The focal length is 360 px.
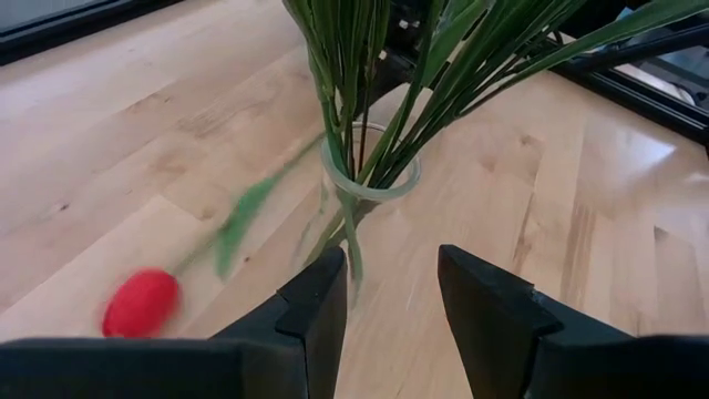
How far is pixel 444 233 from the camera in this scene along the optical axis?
13.02 inches

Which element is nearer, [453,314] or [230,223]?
[453,314]

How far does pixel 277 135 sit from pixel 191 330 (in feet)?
0.643

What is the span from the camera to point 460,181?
379mm

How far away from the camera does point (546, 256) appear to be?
1.127ft

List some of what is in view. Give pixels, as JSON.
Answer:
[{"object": "glass vase", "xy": [371, 182]}]

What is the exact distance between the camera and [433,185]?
1.197ft

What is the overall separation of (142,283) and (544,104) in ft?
1.778

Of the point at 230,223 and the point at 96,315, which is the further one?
the point at 230,223

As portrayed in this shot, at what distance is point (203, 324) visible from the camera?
0.236 metres

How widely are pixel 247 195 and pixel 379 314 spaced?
14.6 cm

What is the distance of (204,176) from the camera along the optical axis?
1.001ft

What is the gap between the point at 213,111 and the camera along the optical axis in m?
0.354

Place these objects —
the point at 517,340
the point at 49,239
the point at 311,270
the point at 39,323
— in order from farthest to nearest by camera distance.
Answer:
1. the point at 49,239
2. the point at 39,323
3. the point at 311,270
4. the point at 517,340

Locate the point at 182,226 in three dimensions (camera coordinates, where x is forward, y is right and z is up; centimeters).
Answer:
(27.3, -13.4, -1.8)

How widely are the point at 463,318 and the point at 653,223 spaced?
1.507 feet

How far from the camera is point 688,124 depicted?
55.2 cm

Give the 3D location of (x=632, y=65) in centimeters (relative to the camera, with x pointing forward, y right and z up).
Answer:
(61.7, 47.7, 23.9)
